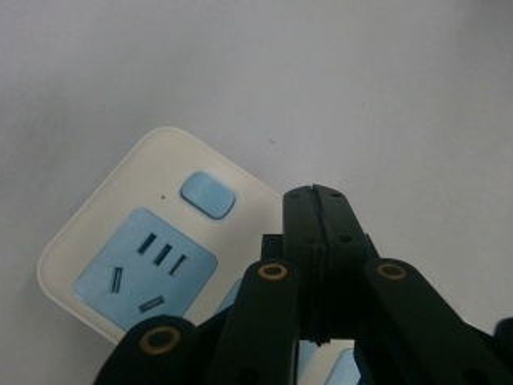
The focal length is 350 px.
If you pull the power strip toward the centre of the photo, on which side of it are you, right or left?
right

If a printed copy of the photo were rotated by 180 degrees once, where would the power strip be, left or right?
right

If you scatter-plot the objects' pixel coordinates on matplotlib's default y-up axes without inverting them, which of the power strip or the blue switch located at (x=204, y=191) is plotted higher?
the power strip

